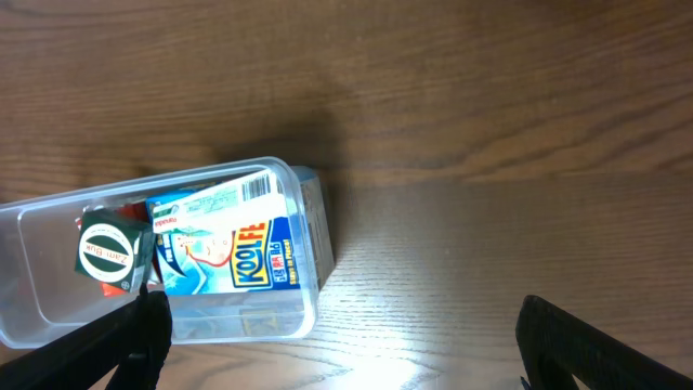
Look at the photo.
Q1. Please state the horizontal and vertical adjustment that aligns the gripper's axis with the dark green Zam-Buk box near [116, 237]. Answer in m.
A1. Move the gripper 0.209 meters left and 0.099 meters down.

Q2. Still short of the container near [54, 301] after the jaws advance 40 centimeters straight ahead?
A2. No.

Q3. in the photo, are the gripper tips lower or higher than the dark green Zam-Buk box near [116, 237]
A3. In the photo, the gripper tips appear lower than the dark green Zam-Buk box near [116, 237].

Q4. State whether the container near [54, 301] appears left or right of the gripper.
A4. Hmm, left.

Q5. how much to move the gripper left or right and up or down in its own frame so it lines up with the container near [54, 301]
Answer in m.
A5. To center the container near [54, 301] on the tool axis, the gripper moves 0.301 meters left and 0.181 meters down.

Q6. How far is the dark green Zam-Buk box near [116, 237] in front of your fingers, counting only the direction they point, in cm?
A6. Roughly 20.1 centimeters ahead of the tips.

